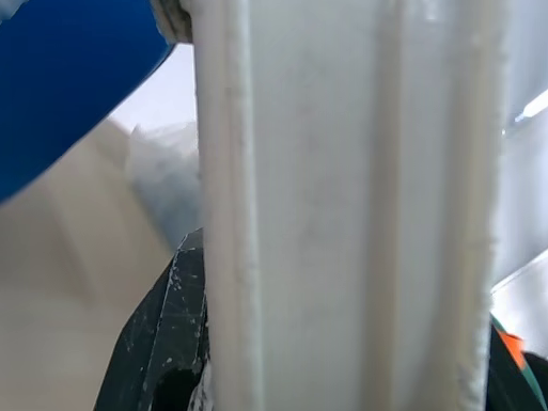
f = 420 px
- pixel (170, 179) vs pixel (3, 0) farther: pixel (170, 179)
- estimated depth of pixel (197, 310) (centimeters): 7
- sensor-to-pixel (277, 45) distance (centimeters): 6
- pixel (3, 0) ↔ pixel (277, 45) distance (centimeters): 17
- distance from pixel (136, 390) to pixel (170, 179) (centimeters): 49
